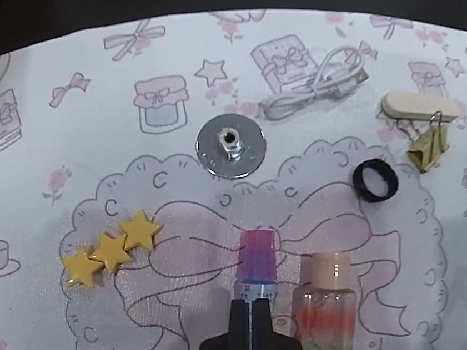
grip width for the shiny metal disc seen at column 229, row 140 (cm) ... 4
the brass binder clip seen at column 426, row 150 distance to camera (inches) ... 7
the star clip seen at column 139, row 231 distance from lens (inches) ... 7
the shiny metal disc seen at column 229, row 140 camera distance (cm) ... 17
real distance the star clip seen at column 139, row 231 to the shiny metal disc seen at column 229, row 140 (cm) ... 6
